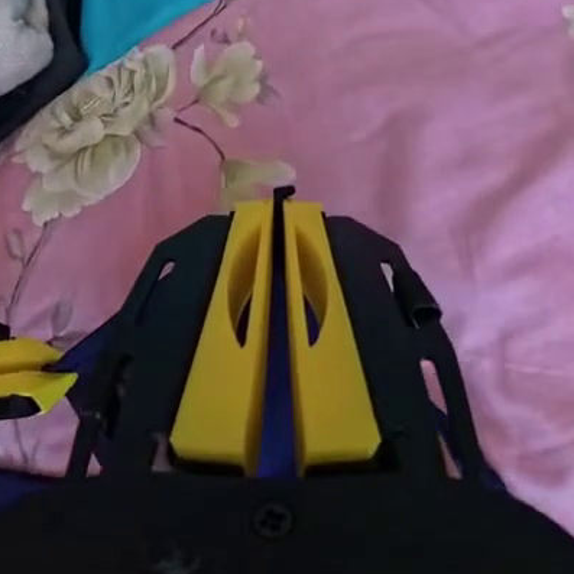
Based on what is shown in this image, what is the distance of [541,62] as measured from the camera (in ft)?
0.525

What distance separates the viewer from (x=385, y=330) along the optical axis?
0.268 feet

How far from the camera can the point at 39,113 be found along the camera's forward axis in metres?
0.302

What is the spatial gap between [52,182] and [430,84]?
10.70 inches

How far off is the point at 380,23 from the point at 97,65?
244 mm

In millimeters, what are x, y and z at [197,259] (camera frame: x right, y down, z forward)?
(-21, -6, 95)

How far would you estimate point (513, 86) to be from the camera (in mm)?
165

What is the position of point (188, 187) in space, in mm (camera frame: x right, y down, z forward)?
(-59, -58, 233)

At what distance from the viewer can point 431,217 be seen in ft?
0.578

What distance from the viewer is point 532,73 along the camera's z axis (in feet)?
0.530

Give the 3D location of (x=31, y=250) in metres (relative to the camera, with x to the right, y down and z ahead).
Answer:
(-0.191, -0.020, 0.269)

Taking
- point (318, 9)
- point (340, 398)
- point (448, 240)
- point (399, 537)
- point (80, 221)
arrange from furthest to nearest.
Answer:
point (80, 221)
point (318, 9)
point (448, 240)
point (340, 398)
point (399, 537)

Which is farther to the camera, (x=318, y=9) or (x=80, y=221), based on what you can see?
(x=80, y=221)

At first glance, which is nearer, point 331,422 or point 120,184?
point 331,422

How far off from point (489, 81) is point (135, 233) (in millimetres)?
220

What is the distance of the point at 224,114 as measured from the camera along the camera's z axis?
0.759ft

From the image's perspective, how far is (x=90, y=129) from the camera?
0.894 feet

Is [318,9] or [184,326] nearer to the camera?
[184,326]

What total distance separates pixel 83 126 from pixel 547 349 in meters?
0.331

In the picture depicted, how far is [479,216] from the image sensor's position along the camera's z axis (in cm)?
16.7

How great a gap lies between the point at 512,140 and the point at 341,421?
160 mm

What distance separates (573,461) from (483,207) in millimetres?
119

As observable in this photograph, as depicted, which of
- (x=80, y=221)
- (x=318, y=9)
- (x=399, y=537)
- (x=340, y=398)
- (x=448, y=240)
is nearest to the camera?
(x=399, y=537)
